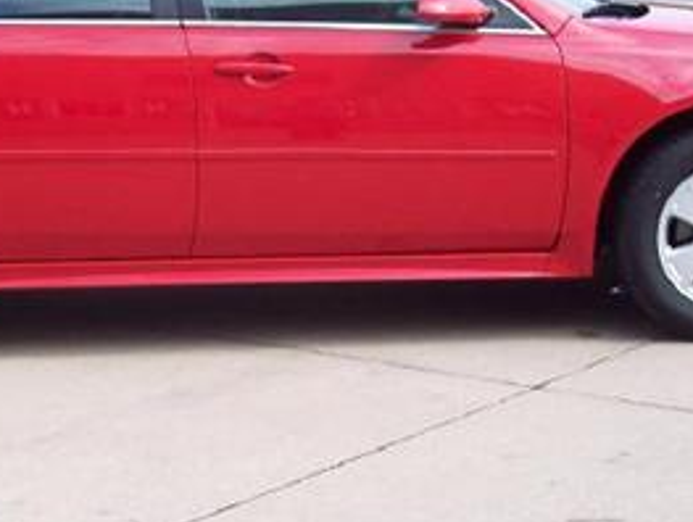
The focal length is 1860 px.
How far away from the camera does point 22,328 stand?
666 centimetres

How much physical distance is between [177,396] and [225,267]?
0.56 metres

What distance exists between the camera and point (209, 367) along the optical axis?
6024 mm

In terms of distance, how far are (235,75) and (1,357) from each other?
1277 mm

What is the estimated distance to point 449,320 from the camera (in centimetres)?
650

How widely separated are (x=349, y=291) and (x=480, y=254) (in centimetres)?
110

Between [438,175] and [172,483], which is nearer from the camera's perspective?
[172,483]

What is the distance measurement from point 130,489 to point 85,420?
0.68 metres

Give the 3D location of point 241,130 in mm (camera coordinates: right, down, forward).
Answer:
(-338, -418, 5936)

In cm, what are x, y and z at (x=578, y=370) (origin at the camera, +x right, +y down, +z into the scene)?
(72, 34, 579)

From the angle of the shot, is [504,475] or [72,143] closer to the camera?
[504,475]

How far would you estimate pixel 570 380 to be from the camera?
5672 mm

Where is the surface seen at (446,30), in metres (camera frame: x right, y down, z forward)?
(0.32, -0.74, 5.94)

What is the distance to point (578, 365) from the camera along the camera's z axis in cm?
585

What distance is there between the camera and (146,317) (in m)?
6.76

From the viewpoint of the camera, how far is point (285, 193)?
596 cm

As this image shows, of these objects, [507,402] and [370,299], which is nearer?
[507,402]

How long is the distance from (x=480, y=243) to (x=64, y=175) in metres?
1.36

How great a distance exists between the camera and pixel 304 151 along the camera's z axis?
5.94m

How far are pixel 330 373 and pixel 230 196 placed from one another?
0.65 metres

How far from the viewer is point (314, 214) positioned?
5982mm
